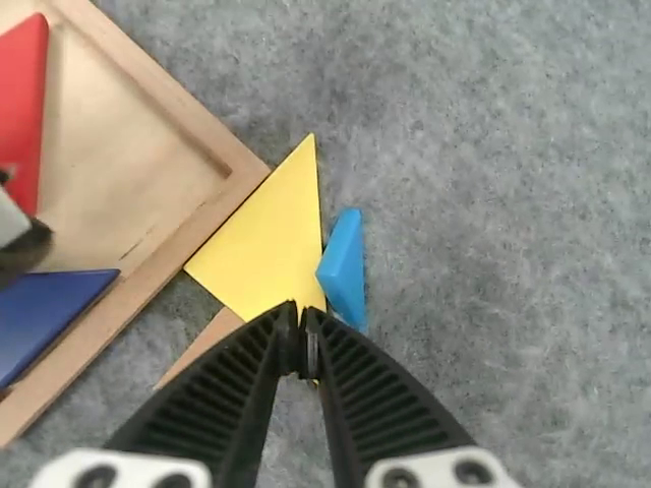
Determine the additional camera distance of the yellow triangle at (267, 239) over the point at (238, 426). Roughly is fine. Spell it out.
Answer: Eighty-one millimetres.
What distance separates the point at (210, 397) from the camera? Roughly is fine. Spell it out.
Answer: Eighty-nine millimetres.
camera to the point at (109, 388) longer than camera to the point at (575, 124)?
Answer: Nope.
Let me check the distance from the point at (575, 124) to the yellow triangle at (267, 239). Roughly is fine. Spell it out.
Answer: One hundred sixty millimetres.
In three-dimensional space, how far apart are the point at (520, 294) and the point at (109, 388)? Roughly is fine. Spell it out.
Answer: One hundred sixty-three millimetres.
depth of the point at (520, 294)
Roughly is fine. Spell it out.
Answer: One hundred ninety-eight millimetres.
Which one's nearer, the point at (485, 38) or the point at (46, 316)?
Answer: The point at (46, 316).
